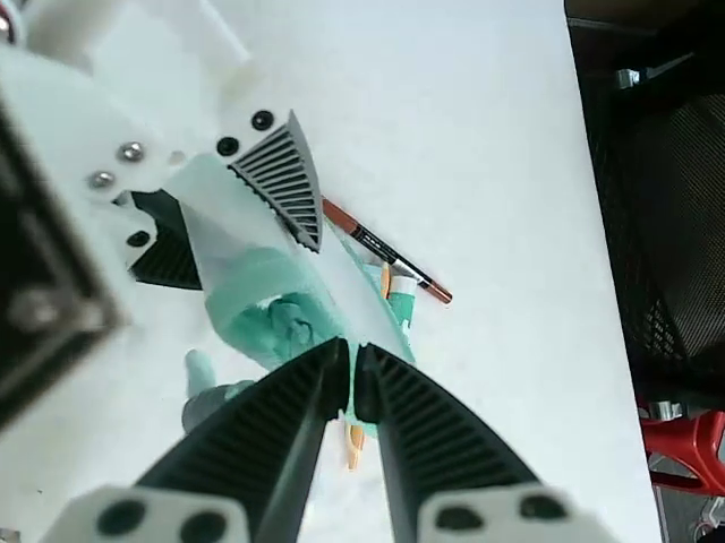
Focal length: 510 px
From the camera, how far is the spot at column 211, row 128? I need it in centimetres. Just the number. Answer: 12.7
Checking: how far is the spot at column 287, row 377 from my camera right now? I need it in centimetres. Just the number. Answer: 11.0
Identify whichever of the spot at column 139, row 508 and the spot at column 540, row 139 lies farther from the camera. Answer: spot at column 540, row 139
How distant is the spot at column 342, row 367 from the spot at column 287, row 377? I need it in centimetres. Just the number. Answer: 1.6
